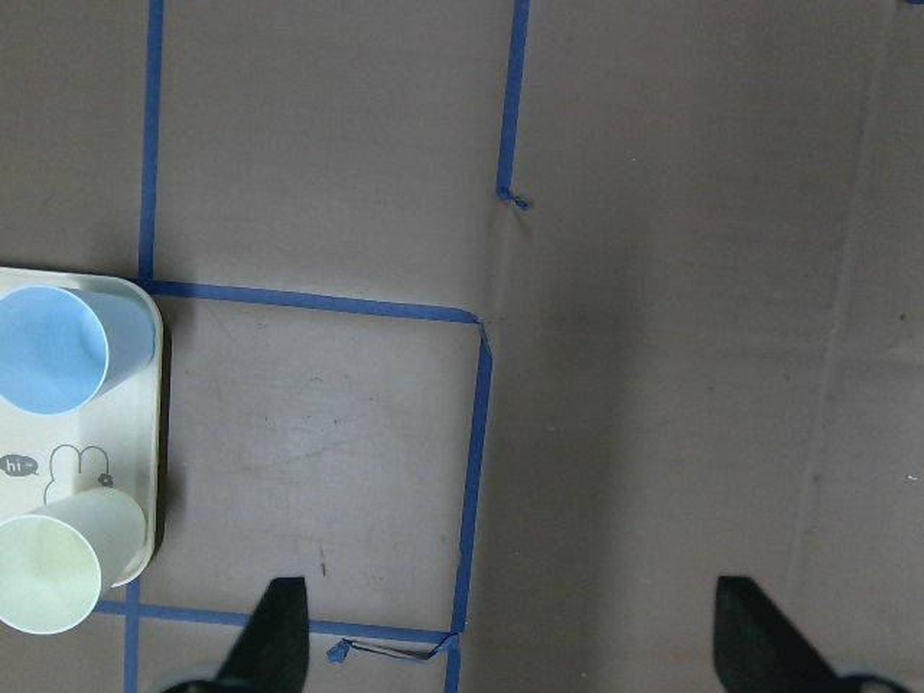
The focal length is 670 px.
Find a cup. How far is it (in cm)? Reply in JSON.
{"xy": [65, 552], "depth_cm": 47.5}
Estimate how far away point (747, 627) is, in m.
0.129
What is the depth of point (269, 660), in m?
0.116
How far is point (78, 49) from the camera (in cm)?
44.6
